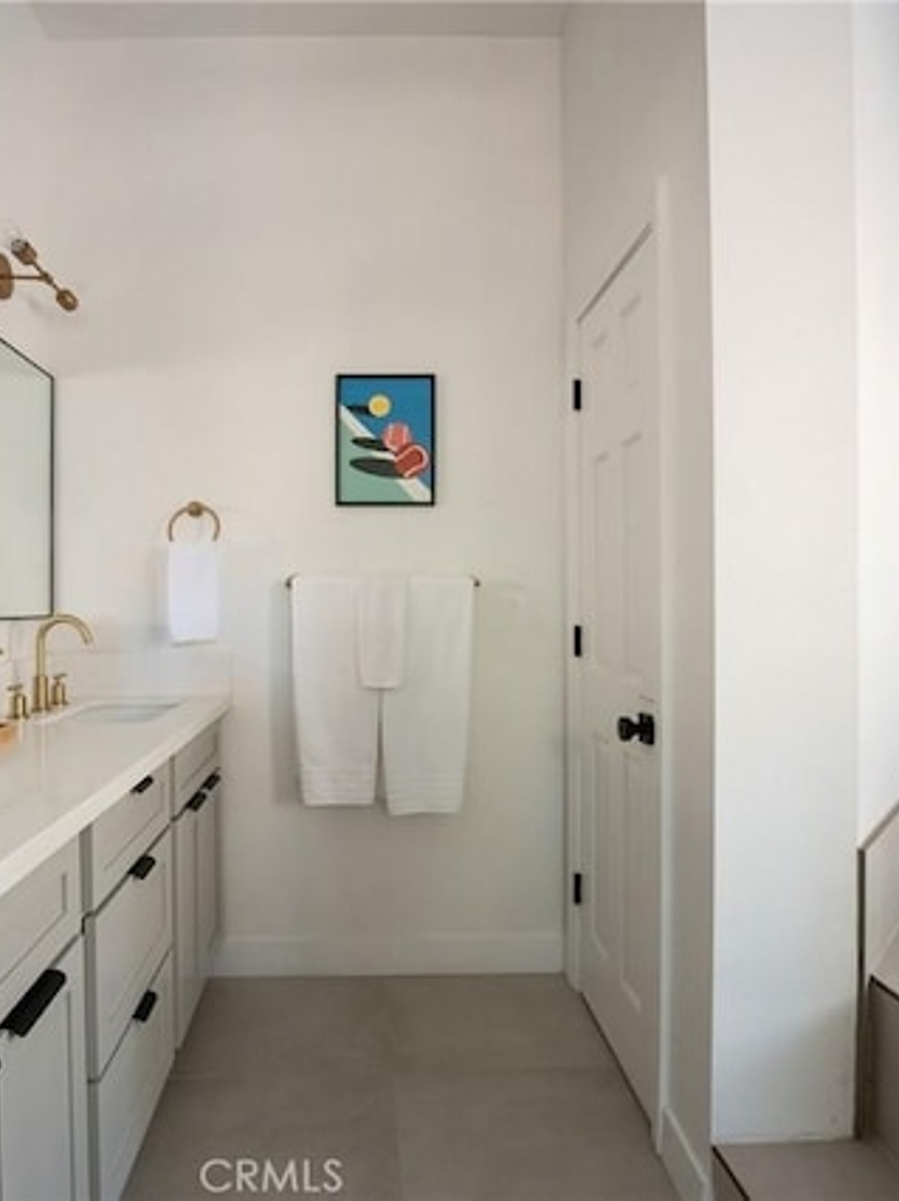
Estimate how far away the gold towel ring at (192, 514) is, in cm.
231.2
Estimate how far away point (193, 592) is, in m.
2.22
